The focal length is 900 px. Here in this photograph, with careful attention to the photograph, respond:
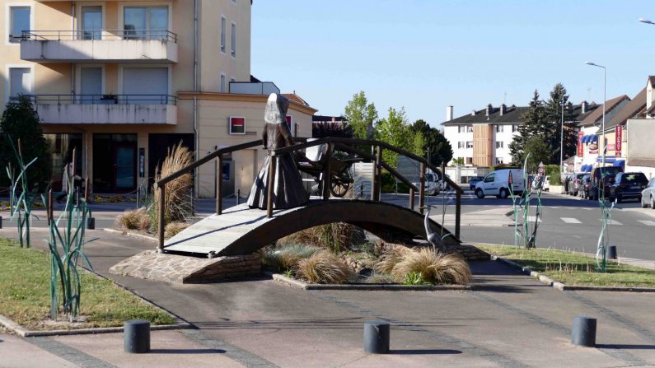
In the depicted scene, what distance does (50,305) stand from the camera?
1016cm

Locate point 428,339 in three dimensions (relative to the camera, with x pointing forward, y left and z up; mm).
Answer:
(9672, -1083, -1664)

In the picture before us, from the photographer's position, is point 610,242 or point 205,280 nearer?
point 205,280

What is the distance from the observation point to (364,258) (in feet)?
54.1

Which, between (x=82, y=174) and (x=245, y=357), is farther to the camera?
(x=82, y=174)

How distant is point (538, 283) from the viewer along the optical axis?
14492mm

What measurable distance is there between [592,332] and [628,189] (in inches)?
1809

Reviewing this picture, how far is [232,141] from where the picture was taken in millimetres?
44875

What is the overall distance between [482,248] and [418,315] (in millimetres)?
8929

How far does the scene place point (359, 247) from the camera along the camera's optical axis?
1784 cm

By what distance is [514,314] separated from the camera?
11.4 meters

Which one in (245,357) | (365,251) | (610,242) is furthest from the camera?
(610,242)

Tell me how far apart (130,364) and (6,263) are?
7.05 meters

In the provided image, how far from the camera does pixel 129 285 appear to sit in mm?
12680

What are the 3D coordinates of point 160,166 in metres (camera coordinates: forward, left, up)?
(45.72, 8.45, 0.87)

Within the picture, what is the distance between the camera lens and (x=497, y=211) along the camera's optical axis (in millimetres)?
39781

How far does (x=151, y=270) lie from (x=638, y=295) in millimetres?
7270

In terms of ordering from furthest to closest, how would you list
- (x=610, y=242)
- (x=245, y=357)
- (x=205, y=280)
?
(x=610, y=242)
(x=205, y=280)
(x=245, y=357)

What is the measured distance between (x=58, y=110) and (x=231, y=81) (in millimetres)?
9770

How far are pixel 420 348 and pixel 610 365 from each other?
72.6 inches

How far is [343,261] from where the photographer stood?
14.8 m

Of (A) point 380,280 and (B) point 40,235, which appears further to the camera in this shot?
(B) point 40,235

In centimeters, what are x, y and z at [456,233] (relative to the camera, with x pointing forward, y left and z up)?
(1777, -254, -97)
